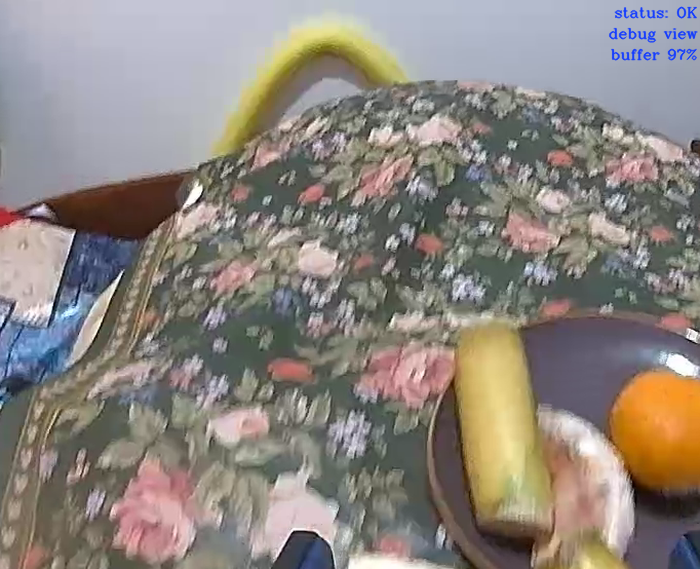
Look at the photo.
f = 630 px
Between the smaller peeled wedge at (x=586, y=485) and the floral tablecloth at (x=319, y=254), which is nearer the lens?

smaller peeled wedge

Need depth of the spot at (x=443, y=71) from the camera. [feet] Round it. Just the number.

5

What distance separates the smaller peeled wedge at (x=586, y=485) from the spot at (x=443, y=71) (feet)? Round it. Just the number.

4

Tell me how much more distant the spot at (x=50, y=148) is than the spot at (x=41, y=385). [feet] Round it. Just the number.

4

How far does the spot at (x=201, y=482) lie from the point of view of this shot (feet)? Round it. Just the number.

1

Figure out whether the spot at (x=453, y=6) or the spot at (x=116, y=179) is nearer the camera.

spot at (x=453, y=6)

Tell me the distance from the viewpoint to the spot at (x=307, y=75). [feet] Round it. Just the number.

5

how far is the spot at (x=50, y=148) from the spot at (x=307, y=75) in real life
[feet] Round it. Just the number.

2

